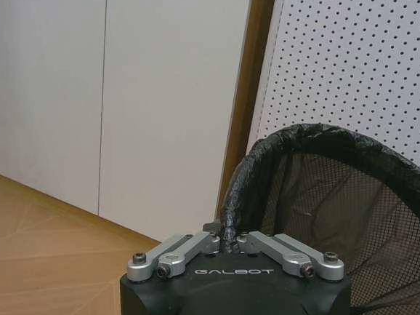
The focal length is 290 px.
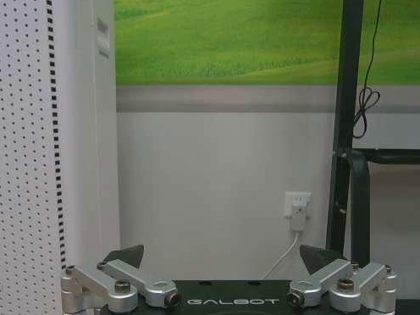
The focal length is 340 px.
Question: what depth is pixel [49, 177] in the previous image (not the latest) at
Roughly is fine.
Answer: 37 inches.

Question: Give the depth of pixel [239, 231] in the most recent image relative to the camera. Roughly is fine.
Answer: 43 inches.

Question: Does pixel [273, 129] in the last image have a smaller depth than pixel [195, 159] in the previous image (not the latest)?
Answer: No.

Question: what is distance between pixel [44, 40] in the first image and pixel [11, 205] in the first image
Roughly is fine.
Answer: 23 inches.

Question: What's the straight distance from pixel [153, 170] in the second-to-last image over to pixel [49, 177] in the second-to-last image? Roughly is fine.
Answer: 17 inches.

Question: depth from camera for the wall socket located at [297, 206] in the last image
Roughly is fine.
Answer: 42 inches.

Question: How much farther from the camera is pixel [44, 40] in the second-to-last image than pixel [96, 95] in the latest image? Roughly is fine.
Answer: 5 inches.

